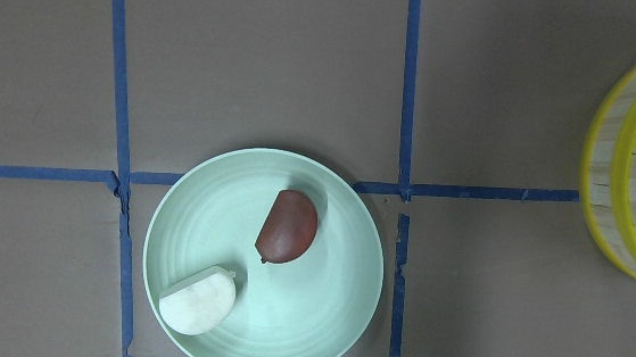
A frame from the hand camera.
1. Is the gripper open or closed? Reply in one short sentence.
I can't tell, because no gripper fingers are clearly visible in the photo.
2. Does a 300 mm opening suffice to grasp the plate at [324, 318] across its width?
yes
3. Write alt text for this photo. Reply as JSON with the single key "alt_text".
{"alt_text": "A pale green plate holding a dark reddish-brown piece and a white piece, on a grey surface marked with blue tape."}
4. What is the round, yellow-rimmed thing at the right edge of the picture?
unclear, maybe a basket or bowl
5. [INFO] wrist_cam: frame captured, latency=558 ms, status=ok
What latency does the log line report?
558 ms
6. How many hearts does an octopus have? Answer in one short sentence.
An octopus has three hearts.
